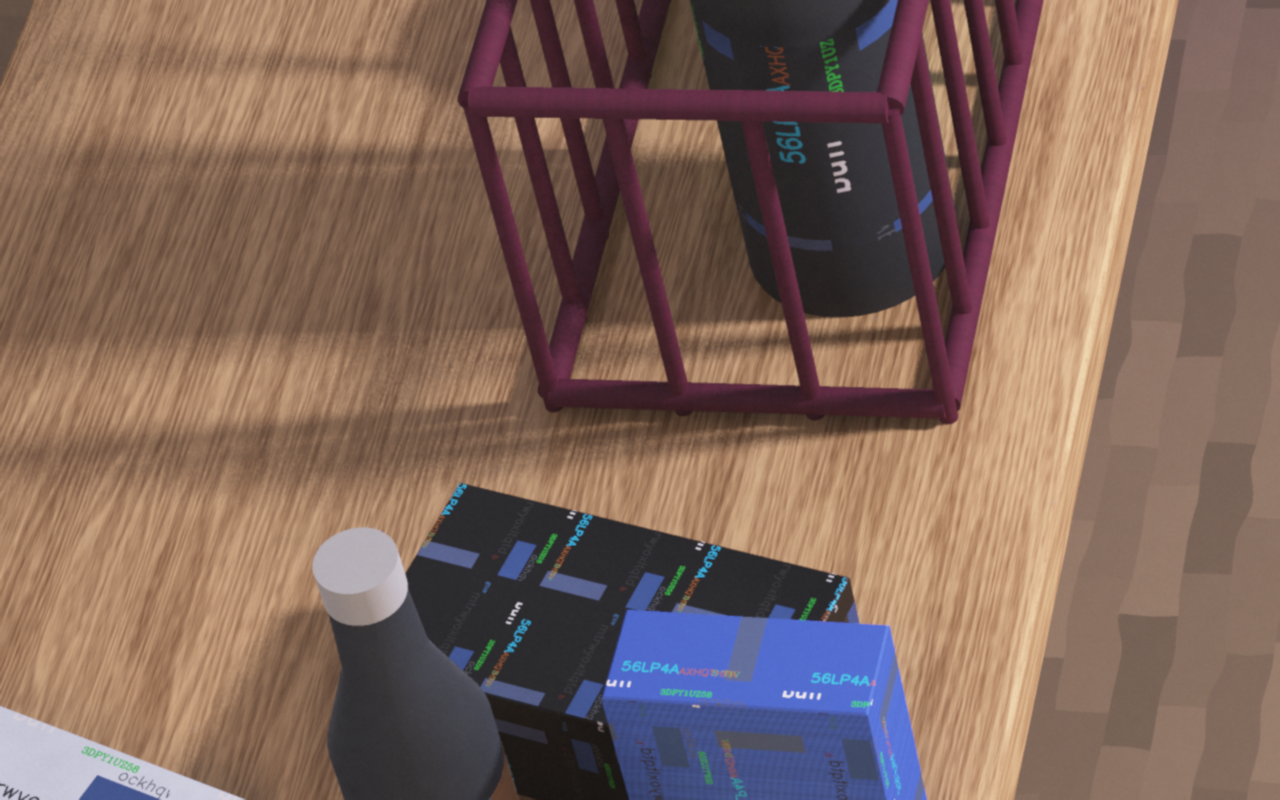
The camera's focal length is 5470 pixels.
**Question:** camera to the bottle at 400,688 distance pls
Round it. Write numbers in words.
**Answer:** One hundred ninety-one centimetres.

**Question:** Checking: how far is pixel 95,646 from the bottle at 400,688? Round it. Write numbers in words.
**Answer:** Thirty-one centimetres.

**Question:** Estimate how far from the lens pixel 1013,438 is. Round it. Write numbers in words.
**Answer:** Two hundred eighteen centimetres.

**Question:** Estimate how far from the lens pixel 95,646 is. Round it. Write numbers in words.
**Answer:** Two hundred nineteen centimetres.

